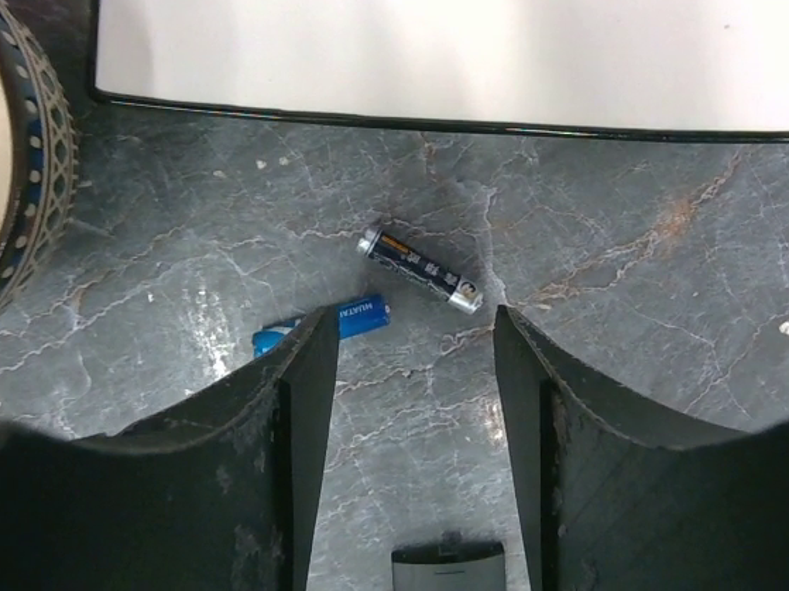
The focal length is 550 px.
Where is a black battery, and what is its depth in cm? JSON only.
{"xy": [421, 270], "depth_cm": 16.9}
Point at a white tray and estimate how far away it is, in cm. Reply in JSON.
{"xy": [467, 13], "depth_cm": 16.2}
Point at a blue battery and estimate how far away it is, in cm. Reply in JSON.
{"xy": [362, 316], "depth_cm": 17.1}
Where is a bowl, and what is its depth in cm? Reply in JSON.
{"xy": [7, 182], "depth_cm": 11.3}
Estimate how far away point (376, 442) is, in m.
0.18
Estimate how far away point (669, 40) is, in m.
0.16
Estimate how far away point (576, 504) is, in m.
0.07
